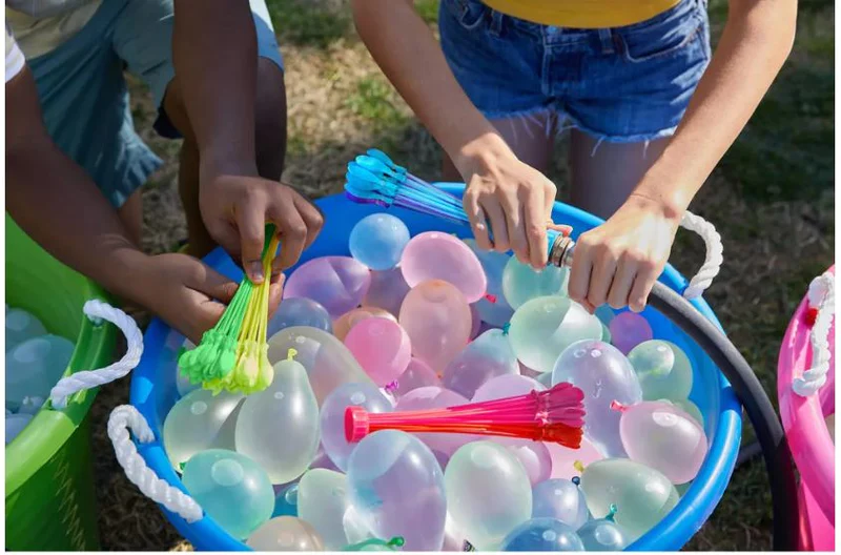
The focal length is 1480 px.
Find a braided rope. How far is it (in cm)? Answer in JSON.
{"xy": [818, 335], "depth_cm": 107.7}
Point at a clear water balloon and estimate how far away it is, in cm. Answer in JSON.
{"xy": [281, 424], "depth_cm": 109.0}
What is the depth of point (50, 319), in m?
1.31
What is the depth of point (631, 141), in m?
1.33
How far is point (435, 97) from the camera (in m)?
1.16
